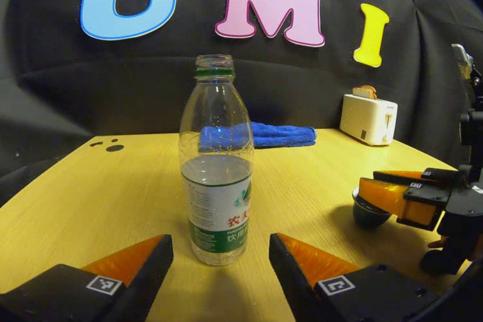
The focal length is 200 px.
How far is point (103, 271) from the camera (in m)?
0.08
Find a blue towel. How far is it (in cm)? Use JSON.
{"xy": [271, 136], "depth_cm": 53.4}
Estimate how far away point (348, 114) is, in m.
0.62
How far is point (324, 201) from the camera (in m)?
0.29
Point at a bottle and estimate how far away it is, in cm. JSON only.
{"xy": [214, 125], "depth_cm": 13.3}
